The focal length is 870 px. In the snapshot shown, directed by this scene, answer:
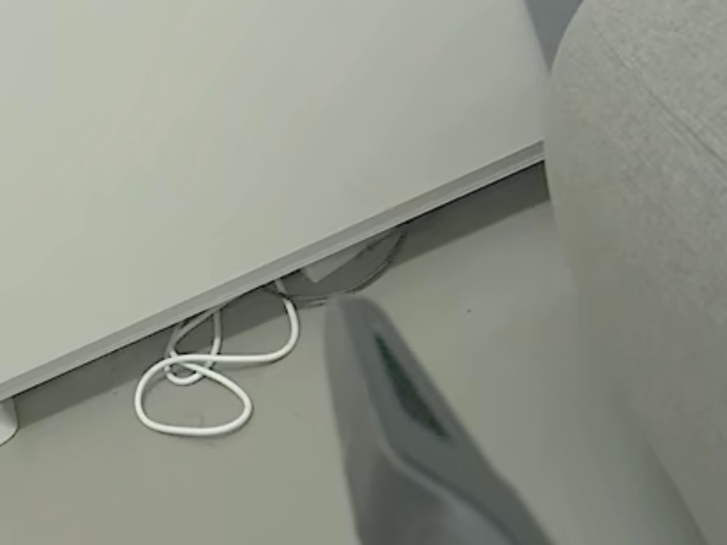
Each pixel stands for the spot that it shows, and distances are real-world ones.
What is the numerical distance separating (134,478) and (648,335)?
0.545m

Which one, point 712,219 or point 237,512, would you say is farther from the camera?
point 237,512

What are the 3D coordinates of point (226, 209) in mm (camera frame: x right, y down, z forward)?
(-127, -59, 794)

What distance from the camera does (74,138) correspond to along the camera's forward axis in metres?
0.719

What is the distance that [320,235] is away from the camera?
0.835 metres

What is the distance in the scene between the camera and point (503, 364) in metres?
0.758

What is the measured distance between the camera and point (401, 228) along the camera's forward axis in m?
0.928

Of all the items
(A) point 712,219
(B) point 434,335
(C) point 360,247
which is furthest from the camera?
(C) point 360,247

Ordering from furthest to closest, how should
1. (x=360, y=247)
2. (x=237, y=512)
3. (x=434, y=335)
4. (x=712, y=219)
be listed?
(x=360, y=247) > (x=434, y=335) > (x=237, y=512) > (x=712, y=219)

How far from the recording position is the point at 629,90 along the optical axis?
39.7 centimetres

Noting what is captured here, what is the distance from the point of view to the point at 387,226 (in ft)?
2.772

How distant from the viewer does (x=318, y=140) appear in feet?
2.543

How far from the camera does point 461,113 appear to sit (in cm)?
79.4

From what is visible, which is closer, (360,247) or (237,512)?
(237,512)

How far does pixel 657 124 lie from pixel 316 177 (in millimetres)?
452

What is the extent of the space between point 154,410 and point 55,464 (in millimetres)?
120

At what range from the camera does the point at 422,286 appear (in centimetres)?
86.4

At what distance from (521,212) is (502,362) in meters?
0.195

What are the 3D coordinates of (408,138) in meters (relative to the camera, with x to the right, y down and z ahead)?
(0.037, -0.119, 0.795)

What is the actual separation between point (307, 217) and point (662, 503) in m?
0.377

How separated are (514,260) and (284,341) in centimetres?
22.9

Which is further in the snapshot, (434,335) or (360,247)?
(360,247)

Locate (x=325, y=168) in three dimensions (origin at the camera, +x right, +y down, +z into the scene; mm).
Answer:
(-36, -95, 794)
